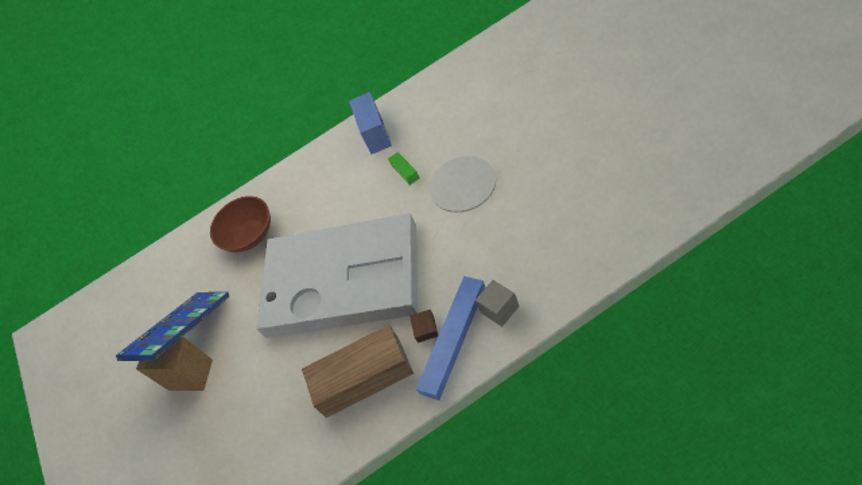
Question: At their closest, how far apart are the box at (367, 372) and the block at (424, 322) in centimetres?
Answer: ~2.0 cm

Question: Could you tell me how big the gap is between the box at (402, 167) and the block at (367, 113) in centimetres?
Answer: ~3.4 cm

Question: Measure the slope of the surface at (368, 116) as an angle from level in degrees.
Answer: ~1°

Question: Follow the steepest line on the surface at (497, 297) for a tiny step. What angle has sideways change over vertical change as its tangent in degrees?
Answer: ~90°

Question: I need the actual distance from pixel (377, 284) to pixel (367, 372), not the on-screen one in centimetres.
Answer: ~13.1 cm

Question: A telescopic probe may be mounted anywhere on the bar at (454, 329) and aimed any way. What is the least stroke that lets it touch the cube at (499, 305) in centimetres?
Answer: ~0.7 cm

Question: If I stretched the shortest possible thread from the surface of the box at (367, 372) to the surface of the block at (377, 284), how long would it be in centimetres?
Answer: ~3.0 cm

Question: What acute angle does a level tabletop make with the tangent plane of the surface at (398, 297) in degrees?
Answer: ~0°

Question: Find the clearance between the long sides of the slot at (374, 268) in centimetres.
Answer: ~2.4 cm

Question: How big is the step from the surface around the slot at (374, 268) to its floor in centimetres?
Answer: ~0.7 cm

